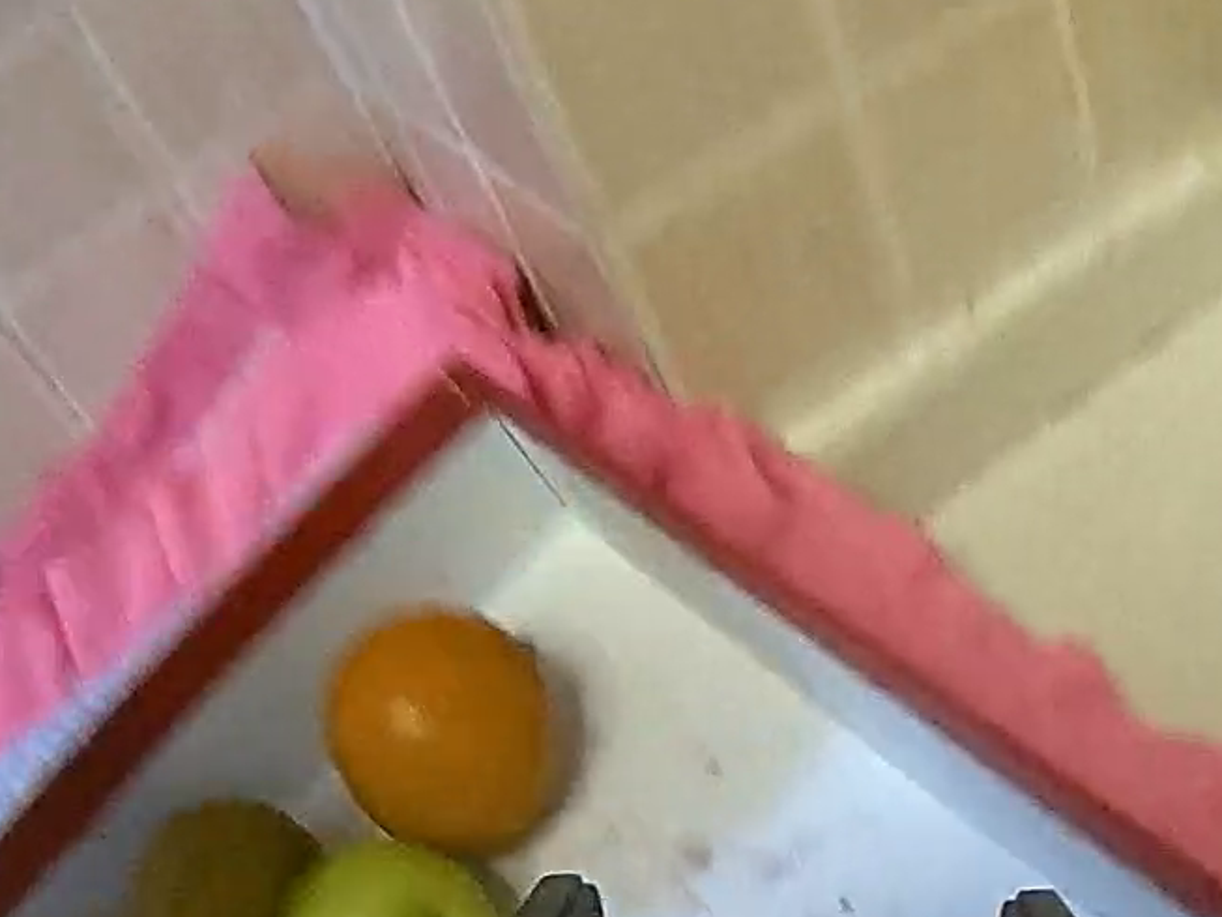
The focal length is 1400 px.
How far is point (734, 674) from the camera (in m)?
0.339
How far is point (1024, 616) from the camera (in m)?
0.393
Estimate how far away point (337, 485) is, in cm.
33.7
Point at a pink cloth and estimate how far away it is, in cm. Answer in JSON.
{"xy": [305, 330], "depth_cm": 44.2}
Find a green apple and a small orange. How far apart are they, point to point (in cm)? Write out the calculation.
Green apple: at (378, 895), depth ≈ 28.5 cm
Small orange: at (440, 727), depth ≈ 29.9 cm
Difference across the image ≈ 3.7 cm
Depth difference = 29.9 − 28.5 = 1.4 cm
Total distance = √(difference across the image² + depth difference²) = √(3.7² + 1.4²) = 4.0 cm
